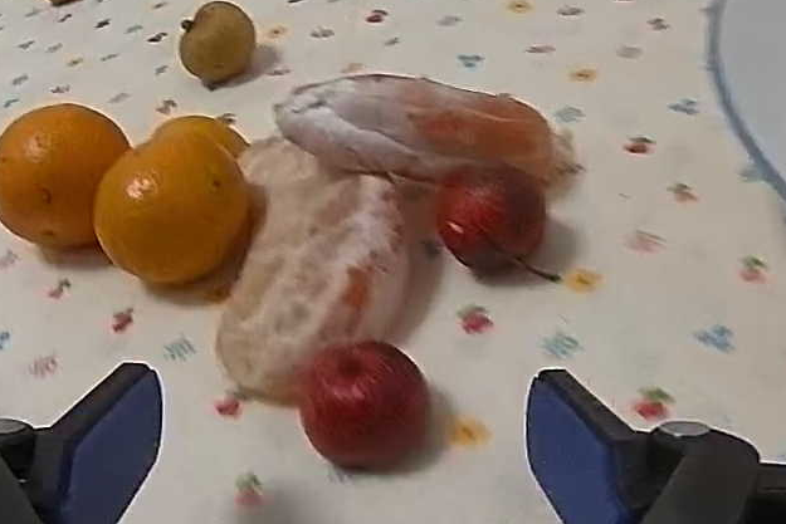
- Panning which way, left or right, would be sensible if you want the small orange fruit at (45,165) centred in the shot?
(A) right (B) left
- (B)
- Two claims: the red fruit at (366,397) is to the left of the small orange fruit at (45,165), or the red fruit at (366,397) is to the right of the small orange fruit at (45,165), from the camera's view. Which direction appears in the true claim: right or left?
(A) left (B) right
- (B)
